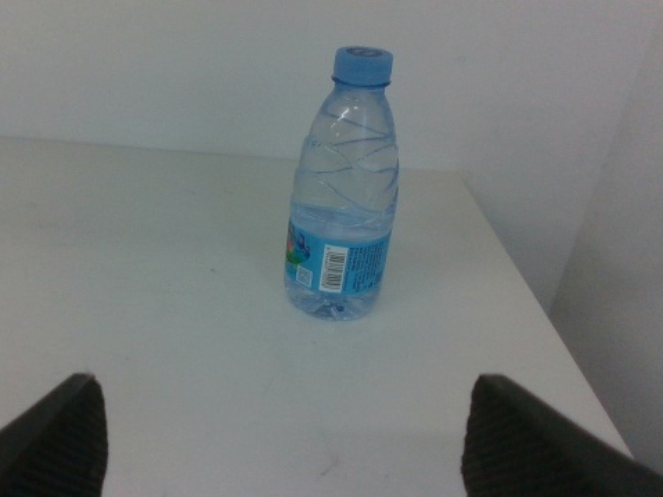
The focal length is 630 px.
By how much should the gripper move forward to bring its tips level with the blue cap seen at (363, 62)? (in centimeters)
26.2
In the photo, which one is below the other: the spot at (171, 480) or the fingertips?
The spot at (171, 480).
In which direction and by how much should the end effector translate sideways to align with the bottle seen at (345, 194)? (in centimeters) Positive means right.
+4.4
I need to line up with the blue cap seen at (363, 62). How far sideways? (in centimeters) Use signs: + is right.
+5.1
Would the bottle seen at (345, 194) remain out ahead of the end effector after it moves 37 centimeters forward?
No.
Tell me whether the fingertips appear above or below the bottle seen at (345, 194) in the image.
Below.
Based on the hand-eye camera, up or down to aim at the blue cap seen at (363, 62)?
up
